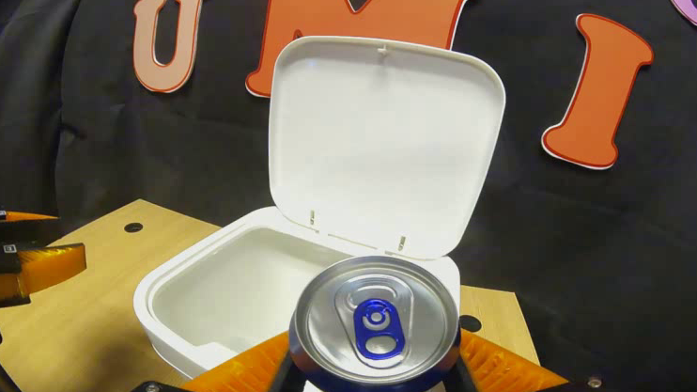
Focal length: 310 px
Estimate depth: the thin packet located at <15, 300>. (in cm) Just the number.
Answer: Not found
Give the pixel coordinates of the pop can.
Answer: <375, 325>
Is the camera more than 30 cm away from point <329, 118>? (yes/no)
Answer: No
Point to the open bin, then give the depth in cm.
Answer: <206, 297>, 22.2 cm
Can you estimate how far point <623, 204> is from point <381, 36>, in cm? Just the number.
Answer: 53.1
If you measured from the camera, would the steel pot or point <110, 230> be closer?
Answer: Not in the image
